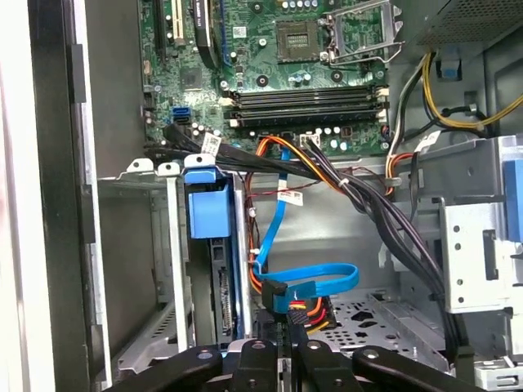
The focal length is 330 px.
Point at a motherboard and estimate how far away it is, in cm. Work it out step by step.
Position in the image: (243, 71)
Edges: (143, 78), (386, 78)
Size in the image = 386 − 143 = 243 px
Real size ≈ 24.7 cm
Depth = focal length × real size / size in the image = 330 × 24.7 / 243 = 33.5 cm
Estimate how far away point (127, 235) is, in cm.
26.7
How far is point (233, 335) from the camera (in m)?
0.193
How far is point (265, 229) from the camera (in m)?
0.345
